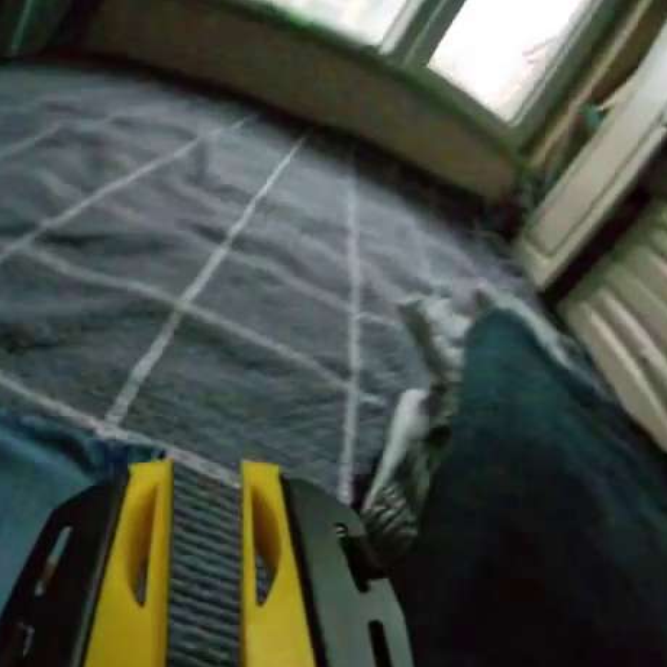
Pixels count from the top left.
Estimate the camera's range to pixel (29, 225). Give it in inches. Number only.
18.8
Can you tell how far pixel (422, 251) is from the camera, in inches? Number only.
49.6
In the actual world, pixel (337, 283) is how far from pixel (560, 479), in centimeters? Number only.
55.9
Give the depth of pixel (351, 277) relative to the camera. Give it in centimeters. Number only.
80.5
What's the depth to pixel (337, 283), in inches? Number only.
29.7
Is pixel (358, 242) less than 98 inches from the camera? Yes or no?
Yes
